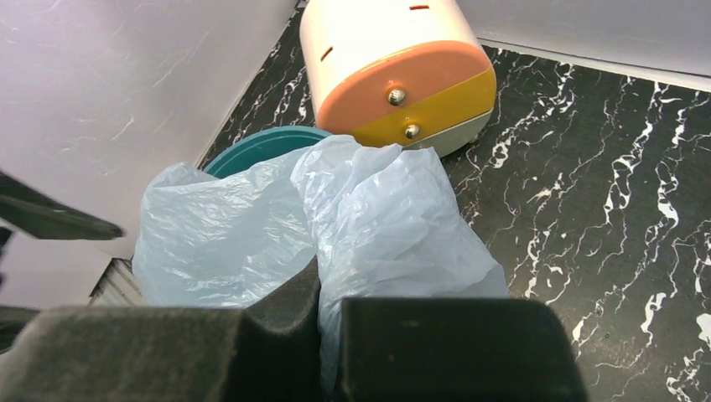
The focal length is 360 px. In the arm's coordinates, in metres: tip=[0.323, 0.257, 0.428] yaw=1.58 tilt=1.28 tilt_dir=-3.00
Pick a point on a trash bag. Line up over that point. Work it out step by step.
Trash bag: at (398, 244)
Going straight down, the gripper lands at: (466, 319)
Offset right in the picture ≈ 0.038 m (measured parallel to the ground, though from here the point appears left of the landing spot)
Offset up in the picture ≈ -0.013 m (measured parallel to the ground, though from here the point appears above the landing spot)
Picture right, in the arm's axes = (cos(yaw), sin(yaw)) = (cos(1.58), sin(1.58)) = (-0.009, 1.000)
Picture up, in the arm's axes = (-sin(yaw), cos(yaw)) = (-1.000, -0.009)
Move = offset right × picture right + offset up × picture up = 0.038 × (-0.009, 1.000) + (-0.013) × (-1.000, -0.009) = (0.013, 0.038) m
Goal = tip + move = (0.323, 0.257) + (0.013, 0.038) = (0.336, 0.295) m
Distance to move = √(0.013² + 0.038²) = 0.040 m
Lined up before the move (within 0.02 m)? 0.040 ≥ 0.02, so no
